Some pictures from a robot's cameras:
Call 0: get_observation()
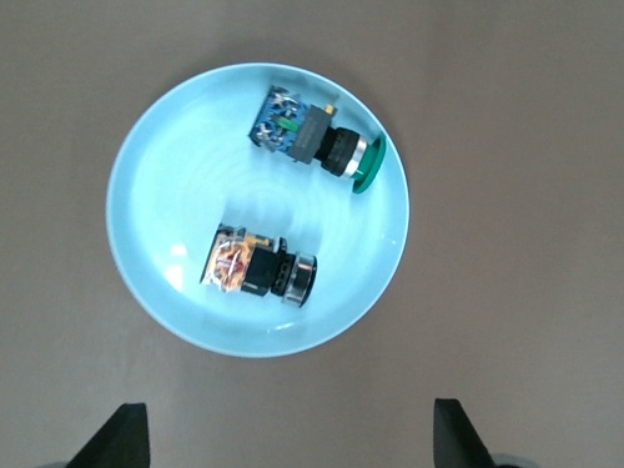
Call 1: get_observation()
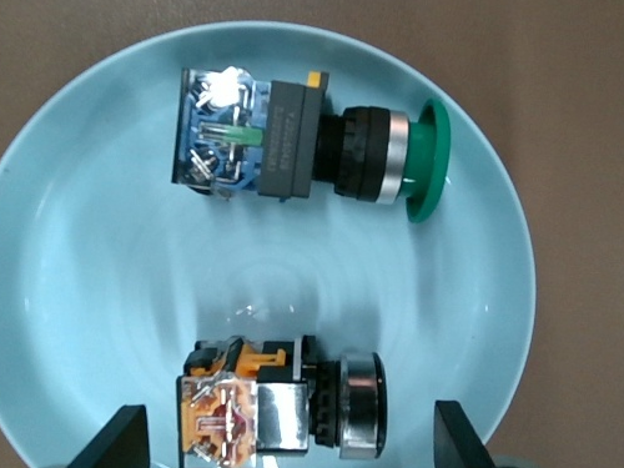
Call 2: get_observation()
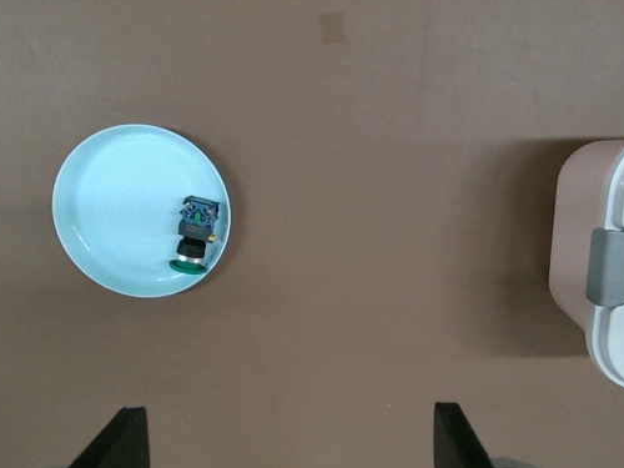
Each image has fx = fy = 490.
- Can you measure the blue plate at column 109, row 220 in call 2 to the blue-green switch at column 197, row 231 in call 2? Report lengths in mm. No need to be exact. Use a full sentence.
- As the crow flies, the blue plate at column 109, row 220 in call 2 to the blue-green switch at column 197, row 231 in call 2 is 107 mm.
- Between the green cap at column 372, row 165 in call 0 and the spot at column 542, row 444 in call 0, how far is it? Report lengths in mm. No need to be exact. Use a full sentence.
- The distance from the spot at column 542, row 444 in call 0 to the green cap at column 372, row 165 in call 0 is 288 mm.
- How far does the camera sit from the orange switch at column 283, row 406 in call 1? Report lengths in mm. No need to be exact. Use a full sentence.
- The z-distance from the camera to the orange switch at column 283, row 406 in call 1 is 154 mm.
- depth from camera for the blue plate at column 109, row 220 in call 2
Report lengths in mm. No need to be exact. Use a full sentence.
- The blue plate at column 109, row 220 in call 2 has a depth from the camera of 530 mm.
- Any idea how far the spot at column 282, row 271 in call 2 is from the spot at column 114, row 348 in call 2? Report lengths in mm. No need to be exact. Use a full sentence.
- The distance of the spot at column 282, row 271 in call 2 from the spot at column 114, row 348 in call 2 is about 218 mm.
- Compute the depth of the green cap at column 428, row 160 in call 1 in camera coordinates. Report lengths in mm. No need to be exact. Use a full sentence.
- The green cap at column 428, row 160 in call 1 sits 142 mm from the camera.
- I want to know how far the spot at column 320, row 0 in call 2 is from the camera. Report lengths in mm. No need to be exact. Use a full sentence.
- Looking through the camera, the spot at column 320, row 0 in call 2 is about 483 mm away.
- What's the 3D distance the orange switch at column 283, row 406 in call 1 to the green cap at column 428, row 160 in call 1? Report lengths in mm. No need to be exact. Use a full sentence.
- The orange switch at column 283, row 406 in call 1 and the green cap at column 428, row 160 in call 1 are 89 mm apart.
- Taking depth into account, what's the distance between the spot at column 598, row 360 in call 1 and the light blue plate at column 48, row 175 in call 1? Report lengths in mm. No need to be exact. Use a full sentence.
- Taking depth into account, the spot at column 598, row 360 in call 1 and the light blue plate at column 48, row 175 in call 1 are 216 mm apart.
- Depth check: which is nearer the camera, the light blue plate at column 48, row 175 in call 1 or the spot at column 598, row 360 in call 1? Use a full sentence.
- Of the light blue plate at column 48, row 175 in call 1 and the spot at column 598, row 360 in call 1, the lower depth value goes to the light blue plate at column 48, row 175 in call 1.
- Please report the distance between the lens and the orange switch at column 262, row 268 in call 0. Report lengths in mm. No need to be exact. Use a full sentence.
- Along the camera's viewing axis, the orange switch at column 262, row 268 in call 0 is 297 mm out.
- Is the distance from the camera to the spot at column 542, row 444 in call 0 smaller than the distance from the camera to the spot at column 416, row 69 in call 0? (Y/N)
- N.
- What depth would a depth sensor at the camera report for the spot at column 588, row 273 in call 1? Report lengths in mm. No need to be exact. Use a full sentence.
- Looking through the camera, the spot at column 588, row 273 in call 1 is about 184 mm away.
